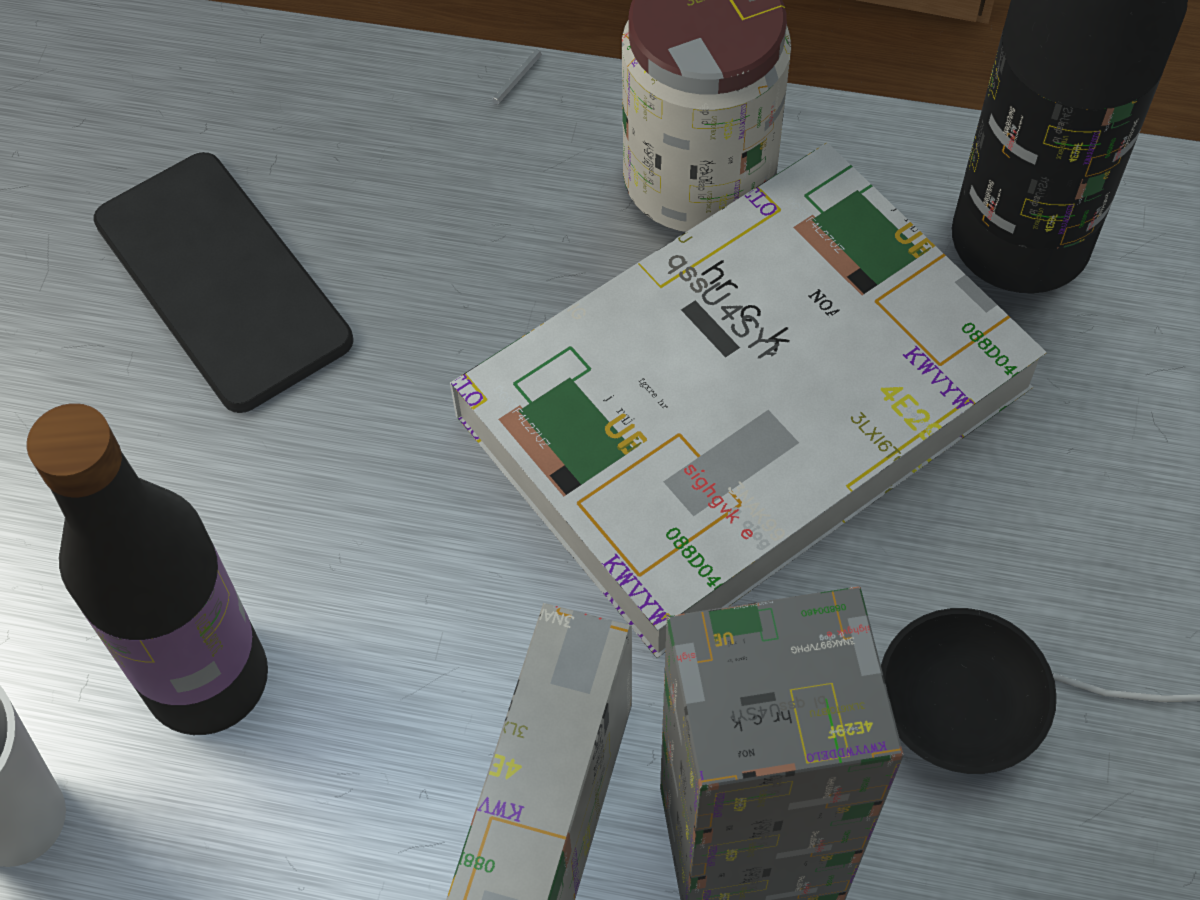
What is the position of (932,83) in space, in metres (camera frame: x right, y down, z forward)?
(0.365, -0.402, 1.932)

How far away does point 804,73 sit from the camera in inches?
76.46

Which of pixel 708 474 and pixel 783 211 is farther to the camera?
pixel 783 211

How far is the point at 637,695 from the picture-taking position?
830mm

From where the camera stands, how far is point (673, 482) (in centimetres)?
84.5

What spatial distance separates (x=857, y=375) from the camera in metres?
0.872

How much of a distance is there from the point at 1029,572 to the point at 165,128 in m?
0.536

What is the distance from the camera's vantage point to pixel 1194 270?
94.0cm

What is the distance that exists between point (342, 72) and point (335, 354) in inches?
7.73

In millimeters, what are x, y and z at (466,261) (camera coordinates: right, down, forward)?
(-72, -102, 951)

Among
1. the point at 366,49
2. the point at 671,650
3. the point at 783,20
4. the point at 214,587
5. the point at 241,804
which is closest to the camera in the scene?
the point at 671,650

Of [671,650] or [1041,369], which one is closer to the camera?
[671,650]

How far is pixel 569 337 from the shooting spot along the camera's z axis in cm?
88.6

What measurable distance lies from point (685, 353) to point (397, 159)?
0.221m

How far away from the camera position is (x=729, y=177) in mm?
911

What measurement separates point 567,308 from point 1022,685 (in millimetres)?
290

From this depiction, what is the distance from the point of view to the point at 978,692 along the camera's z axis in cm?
82.3
